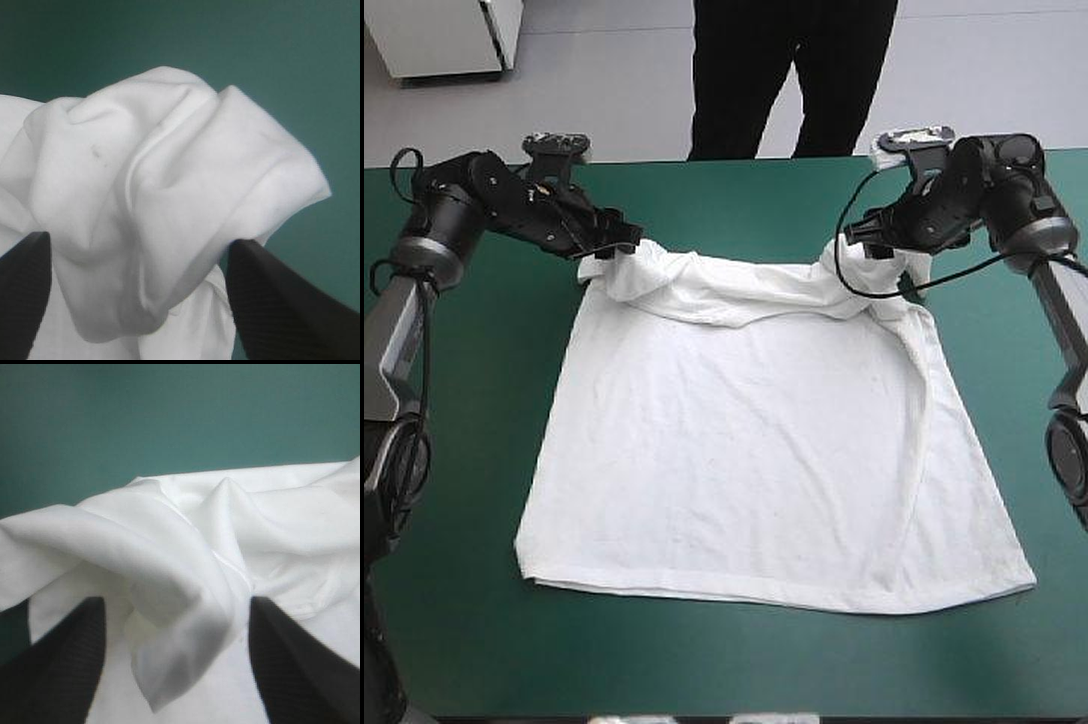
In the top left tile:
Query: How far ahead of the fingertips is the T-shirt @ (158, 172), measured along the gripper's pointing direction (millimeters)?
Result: 9 millimeters
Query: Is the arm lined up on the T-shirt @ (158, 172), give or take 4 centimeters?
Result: yes
